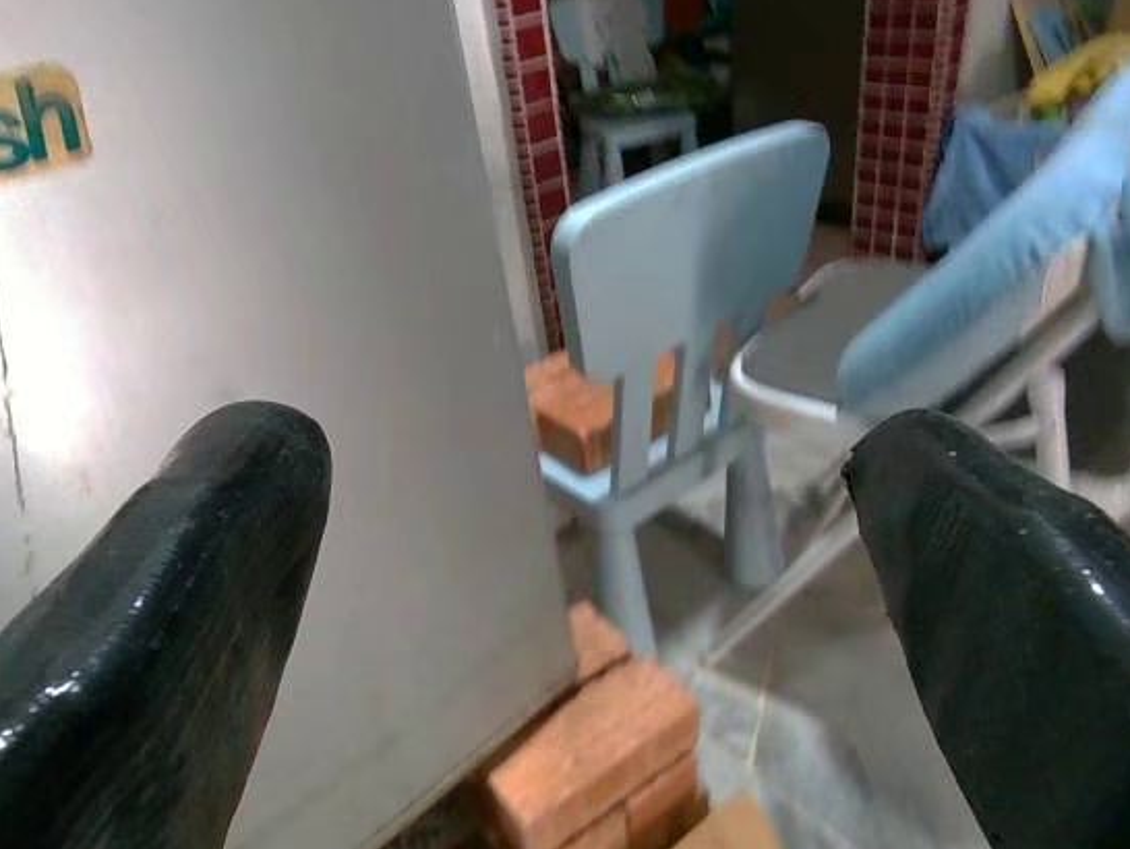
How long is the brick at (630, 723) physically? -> 21.7 centimetres
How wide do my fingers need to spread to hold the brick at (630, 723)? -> 10.2 centimetres
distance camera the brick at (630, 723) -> 82.0 centimetres
